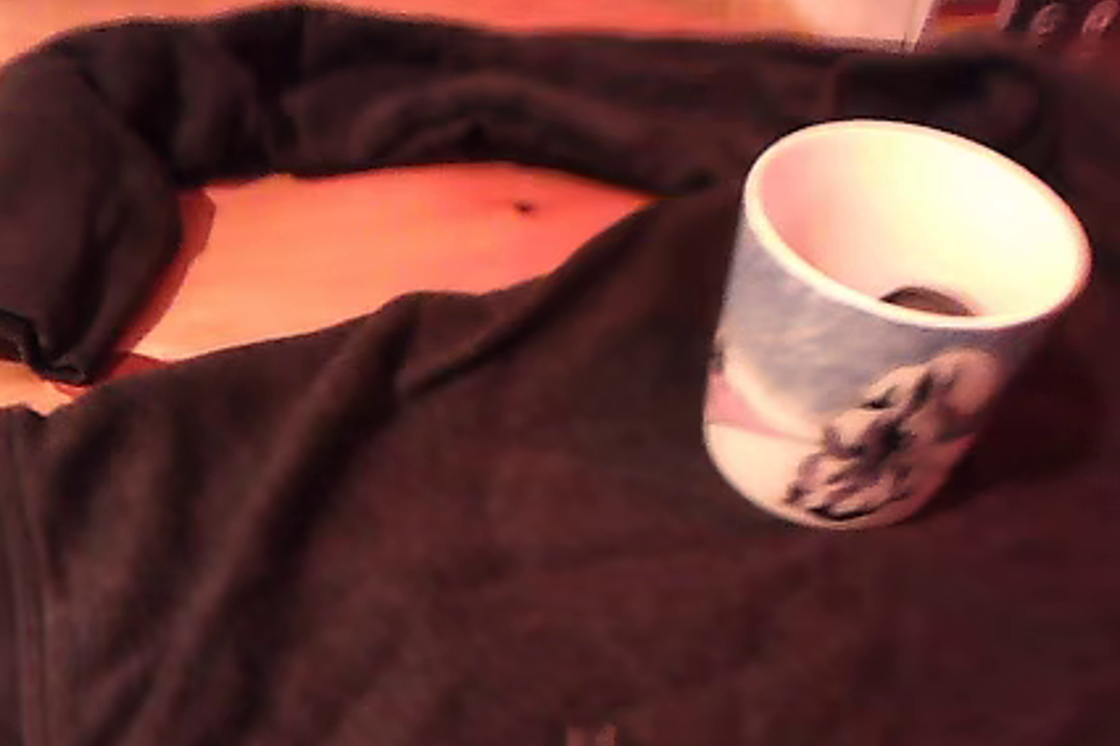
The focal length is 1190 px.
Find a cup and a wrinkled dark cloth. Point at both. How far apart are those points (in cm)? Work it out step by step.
Cup: at (852, 396), depth ≈ 28.9 cm
Wrinkled dark cloth: at (138, 686), depth ≈ 26.8 cm
Difference in the image plane ≈ 17.9 cm
Depth difference = 28.9 - 26.8 = 2.1 cm
Total distance = √(difference in the image plane² + depth difference²) = √(17.9² + 2.1²) = 18.0 cm
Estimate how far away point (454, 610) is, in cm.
29.3
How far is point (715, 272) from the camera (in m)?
0.37
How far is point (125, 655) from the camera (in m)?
0.27
